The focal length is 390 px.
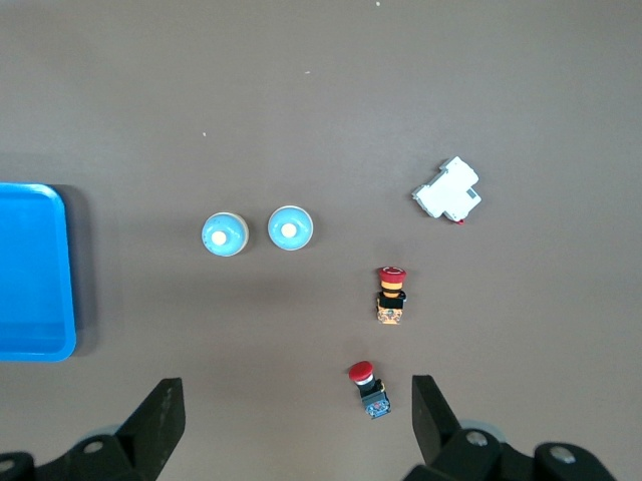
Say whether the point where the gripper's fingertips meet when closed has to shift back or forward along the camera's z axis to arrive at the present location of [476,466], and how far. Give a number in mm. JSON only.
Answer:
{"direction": "back", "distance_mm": 71}

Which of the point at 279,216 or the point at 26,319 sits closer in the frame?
the point at 279,216

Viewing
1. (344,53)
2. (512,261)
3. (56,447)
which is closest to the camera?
(344,53)

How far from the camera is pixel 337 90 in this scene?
531 mm

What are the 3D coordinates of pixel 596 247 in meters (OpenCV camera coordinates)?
(0.392, 0.007, 0.553)

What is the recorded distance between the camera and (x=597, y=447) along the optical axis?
1.972 ft

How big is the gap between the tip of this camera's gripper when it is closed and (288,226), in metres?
0.369

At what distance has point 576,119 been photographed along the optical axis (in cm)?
52.7

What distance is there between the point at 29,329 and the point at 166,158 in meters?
0.343

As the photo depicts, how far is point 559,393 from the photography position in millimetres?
589

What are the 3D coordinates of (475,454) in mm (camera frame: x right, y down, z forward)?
(39, 54, 98)

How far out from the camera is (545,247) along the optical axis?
555 millimetres

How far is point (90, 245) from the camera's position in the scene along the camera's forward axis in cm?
57.3

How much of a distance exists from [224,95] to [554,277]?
0.539 meters

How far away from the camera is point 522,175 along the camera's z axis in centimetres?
54.1

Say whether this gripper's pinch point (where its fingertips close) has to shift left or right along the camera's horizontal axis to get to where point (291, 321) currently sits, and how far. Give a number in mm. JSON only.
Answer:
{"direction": "left", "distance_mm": 37}

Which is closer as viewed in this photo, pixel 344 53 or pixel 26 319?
pixel 344 53

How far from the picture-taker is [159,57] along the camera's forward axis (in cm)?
53.1

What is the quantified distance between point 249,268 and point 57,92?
0.365 metres

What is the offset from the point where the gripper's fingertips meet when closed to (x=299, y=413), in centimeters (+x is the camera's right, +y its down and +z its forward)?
(-2.7, 20.9, 44.3)

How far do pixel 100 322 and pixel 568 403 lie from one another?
72.9 cm

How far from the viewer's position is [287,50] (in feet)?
1.722

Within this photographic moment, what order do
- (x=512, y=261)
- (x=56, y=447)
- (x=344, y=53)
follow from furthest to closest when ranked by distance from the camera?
(x=56, y=447) > (x=512, y=261) > (x=344, y=53)

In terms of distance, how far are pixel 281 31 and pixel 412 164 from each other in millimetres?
255

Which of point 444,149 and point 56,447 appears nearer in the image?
point 444,149

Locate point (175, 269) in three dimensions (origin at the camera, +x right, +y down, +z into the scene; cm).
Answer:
(-22.1, 4.0, 57.7)

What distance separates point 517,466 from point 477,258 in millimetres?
494
